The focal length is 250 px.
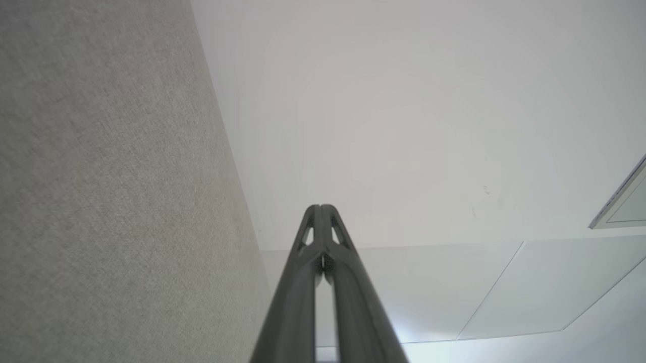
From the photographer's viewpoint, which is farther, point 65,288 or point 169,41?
point 169,41

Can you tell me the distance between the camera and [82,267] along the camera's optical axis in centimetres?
13.9

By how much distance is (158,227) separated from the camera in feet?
0.67

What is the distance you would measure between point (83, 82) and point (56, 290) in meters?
0.12

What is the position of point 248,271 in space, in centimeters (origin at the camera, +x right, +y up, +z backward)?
(-14.0, -18.6, -45.9)

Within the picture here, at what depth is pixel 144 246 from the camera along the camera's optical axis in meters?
0.19

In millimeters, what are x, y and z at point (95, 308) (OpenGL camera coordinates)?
(-142, -86, -147)

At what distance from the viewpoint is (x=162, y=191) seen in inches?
8.41

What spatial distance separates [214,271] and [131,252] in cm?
14.8

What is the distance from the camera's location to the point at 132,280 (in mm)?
176

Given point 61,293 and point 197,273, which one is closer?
point 61,293

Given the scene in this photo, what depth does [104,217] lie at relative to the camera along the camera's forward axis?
0.507 ft

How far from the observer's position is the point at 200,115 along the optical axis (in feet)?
0.98

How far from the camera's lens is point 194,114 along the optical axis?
0.28 metres

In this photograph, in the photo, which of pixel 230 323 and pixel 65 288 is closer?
pixel 65 288

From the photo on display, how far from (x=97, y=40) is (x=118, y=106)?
4.3 cm

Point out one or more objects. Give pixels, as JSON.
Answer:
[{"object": "pale wall", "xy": [404, 126]}]

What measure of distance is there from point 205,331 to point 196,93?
0.28 meters
